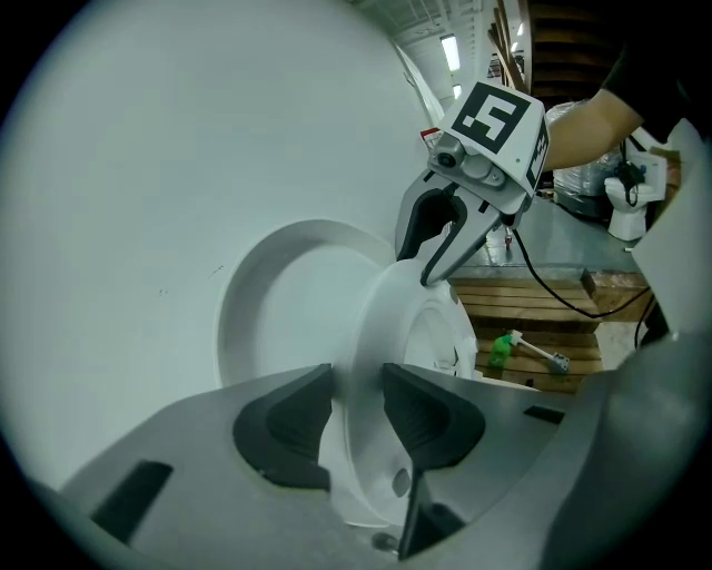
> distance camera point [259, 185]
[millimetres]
~185mm
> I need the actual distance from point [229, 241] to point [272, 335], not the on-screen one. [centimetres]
~11.5cm
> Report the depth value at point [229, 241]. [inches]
~6.3in
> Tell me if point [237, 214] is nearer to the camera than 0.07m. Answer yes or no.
no
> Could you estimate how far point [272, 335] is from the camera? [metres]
~0.157m
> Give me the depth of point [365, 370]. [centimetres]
~9.8cm
